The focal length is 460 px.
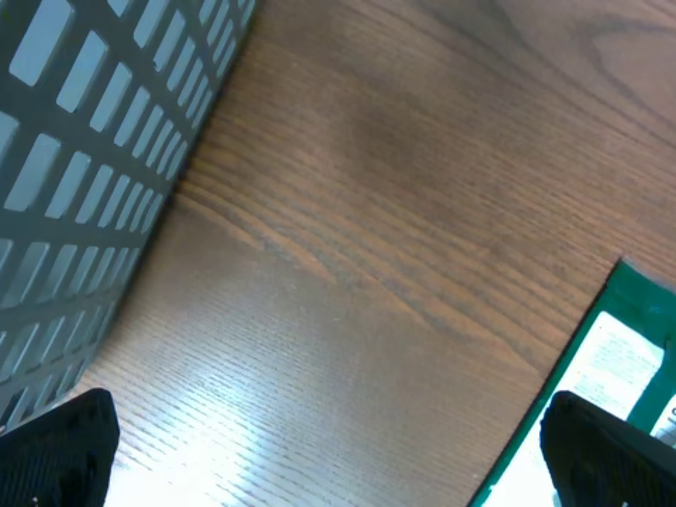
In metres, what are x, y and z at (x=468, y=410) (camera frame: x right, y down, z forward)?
(0.094, 0.114, 0.333)

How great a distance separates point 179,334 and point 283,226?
0.110 metres

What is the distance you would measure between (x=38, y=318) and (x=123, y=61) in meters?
0.114

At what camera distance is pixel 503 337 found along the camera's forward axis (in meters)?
0.337

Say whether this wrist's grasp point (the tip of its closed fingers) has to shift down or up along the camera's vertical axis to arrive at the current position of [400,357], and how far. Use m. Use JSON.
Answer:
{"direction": "down", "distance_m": 0.041}

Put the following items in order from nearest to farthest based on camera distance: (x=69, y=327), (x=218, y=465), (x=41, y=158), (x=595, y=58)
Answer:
(x=41, y=158)
(x=69, y=327)
(x=218, y=465)
(x=595, y=58)

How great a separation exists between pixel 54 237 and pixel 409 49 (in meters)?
0.281

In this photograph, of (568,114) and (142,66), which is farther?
(568,114)

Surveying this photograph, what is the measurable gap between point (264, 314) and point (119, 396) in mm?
121

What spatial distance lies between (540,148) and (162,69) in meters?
0.271

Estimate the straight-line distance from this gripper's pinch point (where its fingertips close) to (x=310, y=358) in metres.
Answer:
0.241

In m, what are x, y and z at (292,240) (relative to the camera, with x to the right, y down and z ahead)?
(-0.034, -0.010, 0.336)

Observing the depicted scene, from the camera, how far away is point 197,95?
267mm

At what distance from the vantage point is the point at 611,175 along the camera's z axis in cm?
34.6

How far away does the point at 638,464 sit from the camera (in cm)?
6.9

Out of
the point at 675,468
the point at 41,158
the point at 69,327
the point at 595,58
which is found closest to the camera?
the point at 675,468

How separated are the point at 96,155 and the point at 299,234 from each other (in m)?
0.173

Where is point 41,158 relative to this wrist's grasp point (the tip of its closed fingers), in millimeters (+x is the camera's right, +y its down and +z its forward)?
(-93, -65, 50)

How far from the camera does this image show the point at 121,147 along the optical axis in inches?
7.78

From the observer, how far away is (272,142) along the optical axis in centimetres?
34.0

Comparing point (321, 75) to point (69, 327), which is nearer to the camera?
point (69, 327)

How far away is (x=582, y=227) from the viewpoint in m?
0.343

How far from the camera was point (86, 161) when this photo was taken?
0.173 meters

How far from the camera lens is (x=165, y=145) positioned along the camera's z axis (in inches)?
9.87

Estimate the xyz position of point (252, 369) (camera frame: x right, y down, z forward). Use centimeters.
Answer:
(-6.2, 8.4, 33.0)

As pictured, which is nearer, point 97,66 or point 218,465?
point 97,66

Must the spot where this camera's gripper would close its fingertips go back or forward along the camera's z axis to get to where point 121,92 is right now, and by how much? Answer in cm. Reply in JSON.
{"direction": "forward", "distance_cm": 8.2}
